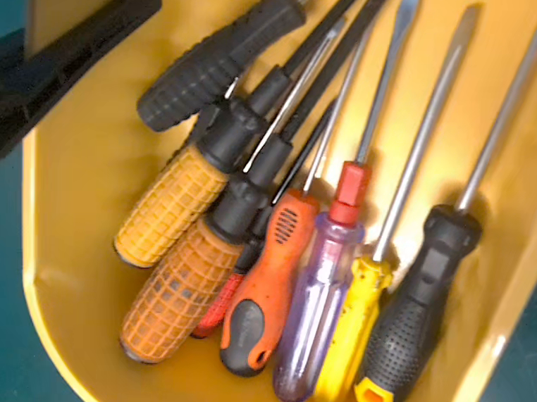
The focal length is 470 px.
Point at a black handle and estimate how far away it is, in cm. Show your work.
Pixel: (196, 79)
Edges: (143, 120), (298, 1)
Span in pixels = √((298 - 143)² + (120 - 1)²) = 195 px
Actual span ≈ 7.4 cm
Distance from the camera = focal length × actual span / span in pixels = 470 × 7.4 / 195 = 17.8 cm
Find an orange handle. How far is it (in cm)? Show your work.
Pixel: (256, 317)
Edges: (237, 374), (298, 190)
Span in pixels = √((298 - 237)² + (374 - 190)²) = 194 px
Actual span ≈ 7.8 cm
Distance from the camera = focal length × actual span / span in pixels = 470 × 7.8 / 194 = 18.9 cm
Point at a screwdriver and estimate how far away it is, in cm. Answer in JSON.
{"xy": [402, 341], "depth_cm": 18.2}
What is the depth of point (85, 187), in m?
0.185
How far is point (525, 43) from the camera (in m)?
0.168
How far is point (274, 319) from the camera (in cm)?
19.8
